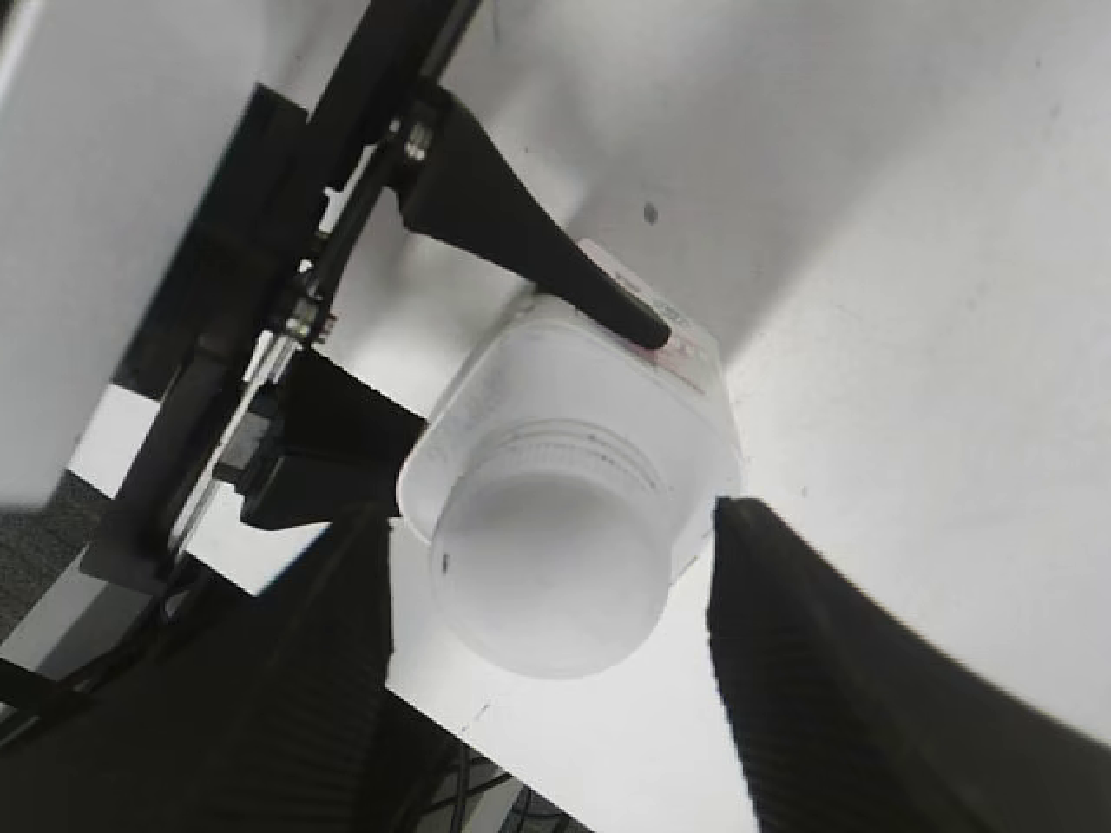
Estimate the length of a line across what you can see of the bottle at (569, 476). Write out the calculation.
Real span ≈ 5.6 cm
Edge pixels: (453, 384), (685, 568)
Span in pixels = √((685 - 453)² + (568 - 384)²) = 296 px
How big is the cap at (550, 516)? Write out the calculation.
Real span ≈ 4.1 cm
Edge pixels: (550, 424), (550, 675)
Span in pixels = 675 - 424 = 251 px
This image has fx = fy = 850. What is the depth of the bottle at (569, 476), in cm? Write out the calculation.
Distance = focal length × real span / span in pixels = 850 × 5.6 / 296 = 16.1 cm
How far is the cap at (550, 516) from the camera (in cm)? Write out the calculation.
Distance = focal length × real span / span in pixels = 850 × 4.1 / 251 = 13.9 cm
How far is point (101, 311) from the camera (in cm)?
9.2
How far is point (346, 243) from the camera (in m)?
0.163
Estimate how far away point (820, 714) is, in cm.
8.0
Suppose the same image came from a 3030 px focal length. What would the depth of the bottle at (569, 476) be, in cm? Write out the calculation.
Distance = focal length × real span / span in pixels = 3030 × 5.6 / 296 = 57.3 cm
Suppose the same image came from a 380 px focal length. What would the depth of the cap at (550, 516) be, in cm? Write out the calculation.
Distance = focal length × real span / span in pixels = 380 × 4.1 / 251 = 6.2 cm
